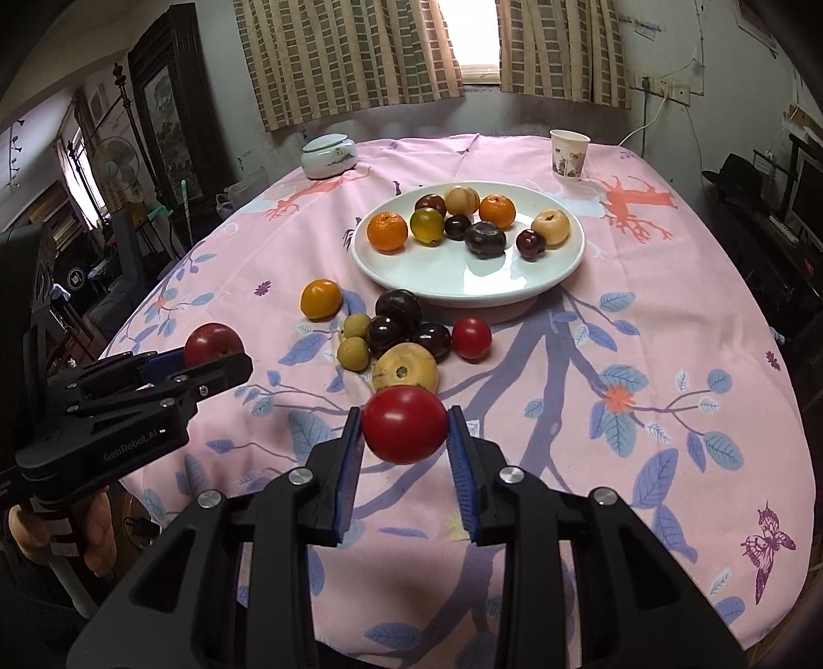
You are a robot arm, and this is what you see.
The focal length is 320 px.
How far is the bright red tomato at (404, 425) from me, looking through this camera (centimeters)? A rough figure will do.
Maybe 10 centimeters.
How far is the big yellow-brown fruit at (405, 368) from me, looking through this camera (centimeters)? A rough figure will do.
Maybe 21 centimeters.
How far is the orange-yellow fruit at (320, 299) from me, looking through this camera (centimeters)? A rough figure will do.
Maybe 29 centimeters.
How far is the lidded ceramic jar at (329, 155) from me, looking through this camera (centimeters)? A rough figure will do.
Maybe 61 centimeters.
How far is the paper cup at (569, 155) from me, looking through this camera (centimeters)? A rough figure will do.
Maybe 41 centimeters.
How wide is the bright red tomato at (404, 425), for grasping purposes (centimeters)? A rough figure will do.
Something like 3 centimeters.
